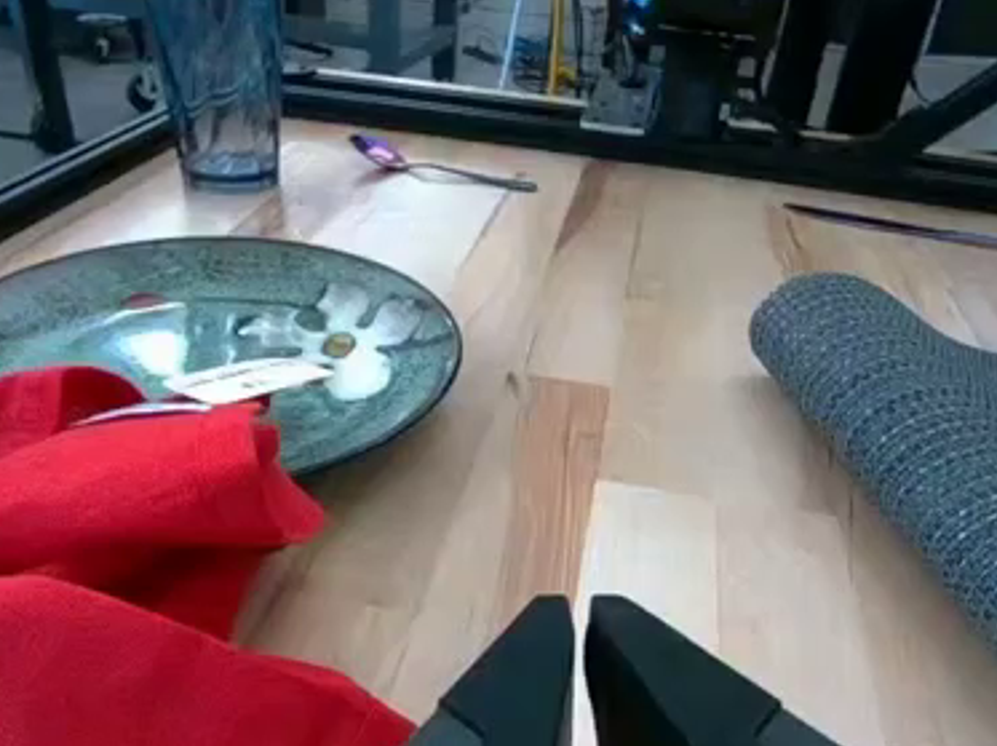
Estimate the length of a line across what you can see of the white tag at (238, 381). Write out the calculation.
Physical size ≈ 5.2 cm
Opposite edges: (180, 395), (318, 364)
Size in the image = √((318 - 180)² + (395 - 364)²) = 141 px
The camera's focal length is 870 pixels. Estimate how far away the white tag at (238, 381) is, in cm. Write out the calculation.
Distance = focal length · physical size / size in the image = 870 · 5.2 / 141 = 32.1 cm
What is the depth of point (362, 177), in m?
0.60
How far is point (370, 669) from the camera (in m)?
0.24
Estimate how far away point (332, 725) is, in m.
0.20
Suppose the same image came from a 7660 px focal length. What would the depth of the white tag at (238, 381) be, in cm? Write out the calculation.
Distance = focal length · physical size / size in the image = 7660 · 5.2 / 141 = 282.5 cm
